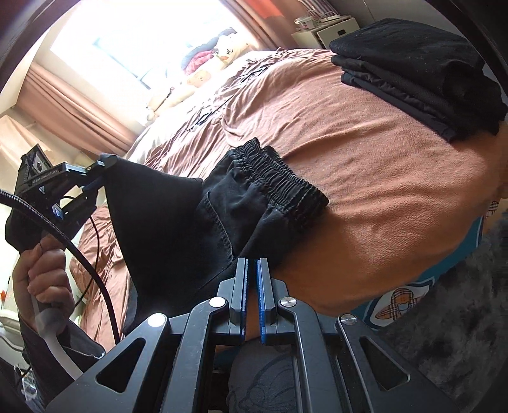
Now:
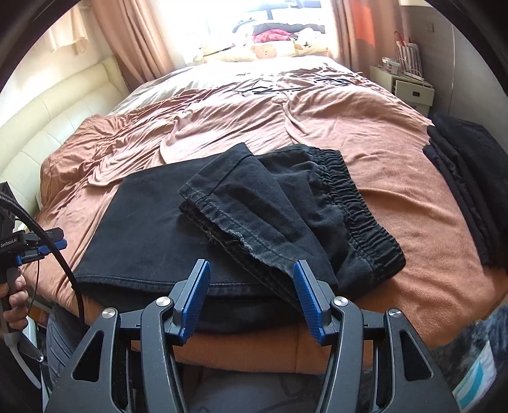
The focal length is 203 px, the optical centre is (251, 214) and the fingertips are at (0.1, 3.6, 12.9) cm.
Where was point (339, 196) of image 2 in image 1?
[258, 173]
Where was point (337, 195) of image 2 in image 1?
[257, 173]
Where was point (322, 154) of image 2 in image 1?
[243, 149]
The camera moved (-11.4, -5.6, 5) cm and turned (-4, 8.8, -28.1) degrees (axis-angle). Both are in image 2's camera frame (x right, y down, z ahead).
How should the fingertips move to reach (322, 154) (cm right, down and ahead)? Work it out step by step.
Same point in image 1: (243, 149)
Lens distortion: small
Without the rotation = (243, 149) rotated by (4, -8.8, 28.1) degrees = (248, 130)
Disparity in x = 248 - 322 = -74 px
Pixels from centre = 248 - 251 = -3 px
Depth = (focal length * move right - pixels from centre * move ahead) / disparity = (203 * (-11.4) - (-3) * 5) / (-74) = (-2314.2 - (-15)) / (-74) = -2299.2 / (-74) = 31.1 cm
Right of the camera: about 11.7 cm
Down from the camera: about -9.8 cm
Offset = (right, down, depth) - fingertips = (11.7, -9.8, 31.1) - (0.1, 3.6, 12.9) = (11.6, -13.4, 18.2) cm
Between the fingers? no
